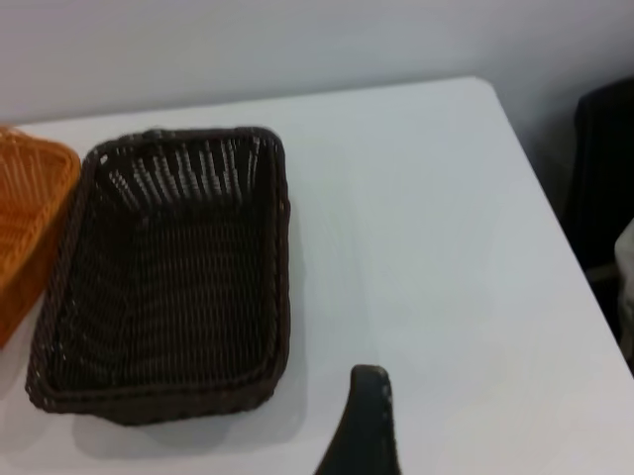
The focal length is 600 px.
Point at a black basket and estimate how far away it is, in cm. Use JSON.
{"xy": [167, 276], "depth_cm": 60.7}
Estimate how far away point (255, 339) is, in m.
0.554
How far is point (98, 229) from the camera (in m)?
0.593
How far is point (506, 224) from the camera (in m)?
0.630
